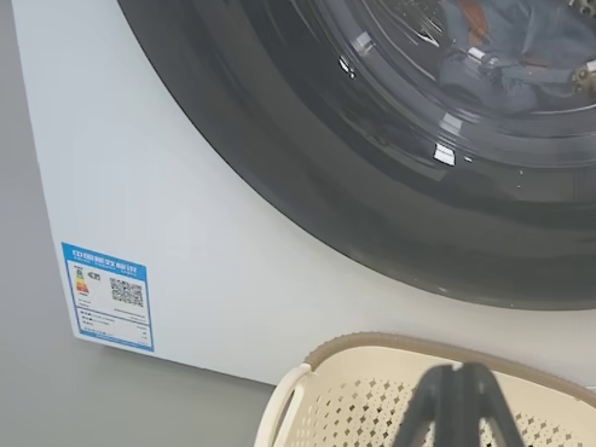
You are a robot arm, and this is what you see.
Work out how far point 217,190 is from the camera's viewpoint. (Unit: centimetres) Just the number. 47.5
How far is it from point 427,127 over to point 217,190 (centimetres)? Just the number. 16.5
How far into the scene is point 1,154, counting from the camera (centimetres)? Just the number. 87.5
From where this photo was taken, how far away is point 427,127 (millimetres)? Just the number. 401
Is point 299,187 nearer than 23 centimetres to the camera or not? No
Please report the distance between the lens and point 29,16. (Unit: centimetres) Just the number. 44.5
